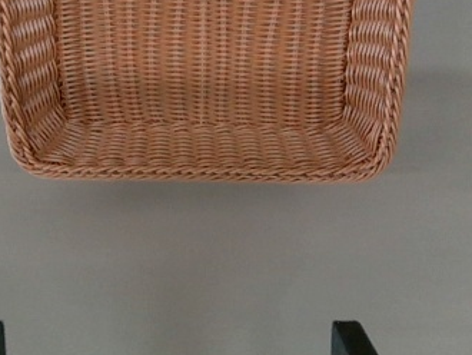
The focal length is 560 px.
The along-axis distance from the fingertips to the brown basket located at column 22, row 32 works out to 32cm.
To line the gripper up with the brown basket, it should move 15cm left and 11cm up.
